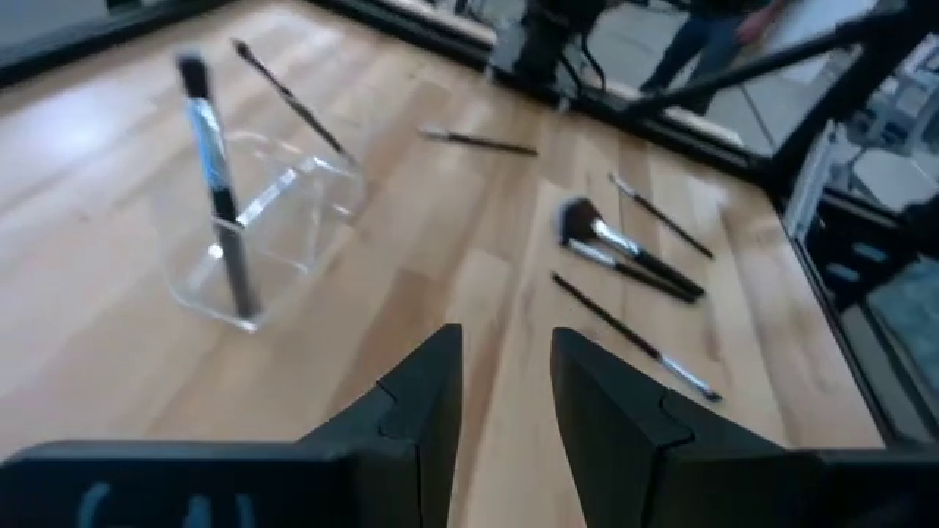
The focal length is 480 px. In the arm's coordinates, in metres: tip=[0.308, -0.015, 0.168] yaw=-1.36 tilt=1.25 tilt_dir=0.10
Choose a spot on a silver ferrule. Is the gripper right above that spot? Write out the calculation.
Silver ferrule: pixel (605, 232)
Going straight down, the gripper lands: below the image
Gap right in the image ≈ 0.159 m
Gap up in the image ≈ 0.289 m
Image right, in the arm's axes = (cos(yaw), sin(yaw)) = (cos(-1.36), sin(-1.36)) = (0.209, -0.978)
Image up, in the arm's axes = (-sin(yaw), cos(yaw)) = (0.978, 0.209)
Move = gap right · image right + gap up · image up = 0.159 · (0.209, -0.978) + 0.289 · (0.978, 0.209) = (0.316, -0.095) m
Target = tip + move = (0.308, -0.015) + (0.316, -0.095) = (0.624, -0.110) m
Length of the move = √(0.316² + (-0.095)²) = 0.330 m
Lined up (within 0.02 m)? 0.330 ≥ 0.02, so no
